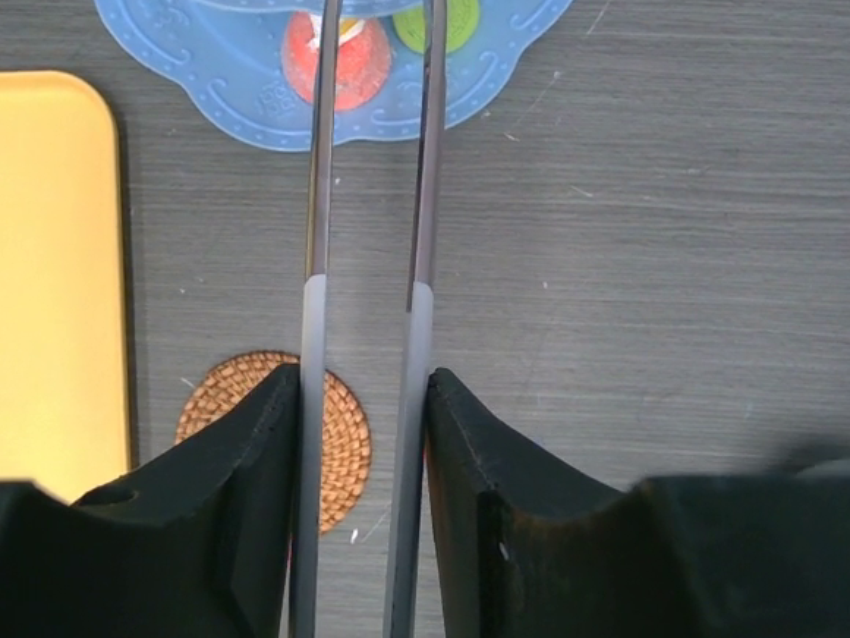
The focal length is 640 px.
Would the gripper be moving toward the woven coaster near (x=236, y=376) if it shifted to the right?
Nope.

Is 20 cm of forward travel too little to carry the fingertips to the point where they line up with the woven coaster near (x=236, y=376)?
Nope.

